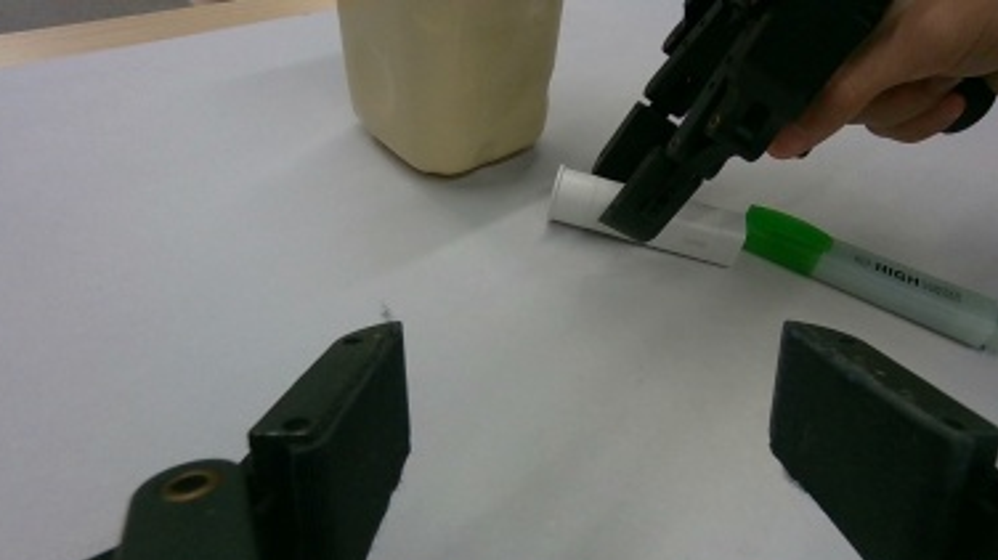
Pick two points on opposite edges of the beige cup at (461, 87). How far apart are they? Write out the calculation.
Real size: about 9.6 cm
Endpoints: (351, 87), (548, 87)
Apparent size = 548 - 351 = 197 px
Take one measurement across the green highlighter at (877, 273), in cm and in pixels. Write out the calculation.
Real size: about 2.1 cm
Endpoints: (867, 300), (884, 258)
Apparent size = sqrt((884 - 867)^2 + (300 - 258)^2) = 45 px
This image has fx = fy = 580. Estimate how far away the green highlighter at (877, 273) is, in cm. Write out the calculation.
Distance = focal length * real size / apparent size = 580 * 2.1 / 45 = 27.1 cm
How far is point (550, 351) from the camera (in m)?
0.224
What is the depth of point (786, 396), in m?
0.097
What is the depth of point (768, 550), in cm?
18.0
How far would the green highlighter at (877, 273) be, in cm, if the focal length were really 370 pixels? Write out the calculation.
Distance = focal length * real size / apparent size = 370 * 2.1 / 45 = 17.3 cm
